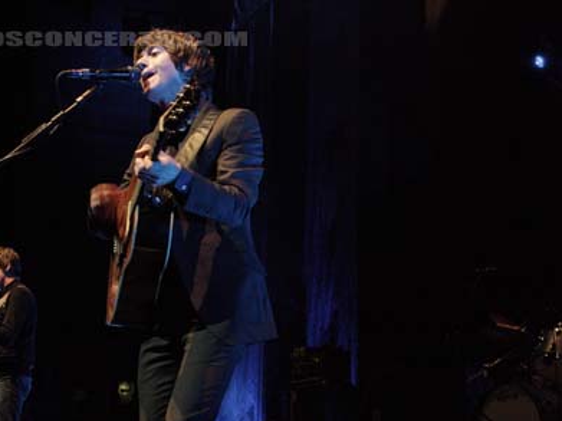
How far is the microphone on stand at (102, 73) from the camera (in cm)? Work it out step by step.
Opposite edges: (57, 74), (139, 73)
Physical span ≈ 33.7 cm
Span in pixels = √((139 − 57)² + (74 − 73)²) = 82 px
Focal length ≈ 850 px
Distance = focal length × physical span ÷ span in pixels = 850 × 33.7 ÷ 82 = 349.3 cm
